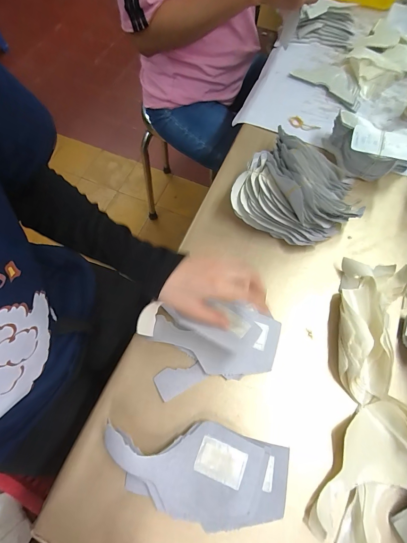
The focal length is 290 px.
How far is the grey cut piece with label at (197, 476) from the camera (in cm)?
32.2
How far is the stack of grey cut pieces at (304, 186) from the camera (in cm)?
44.4
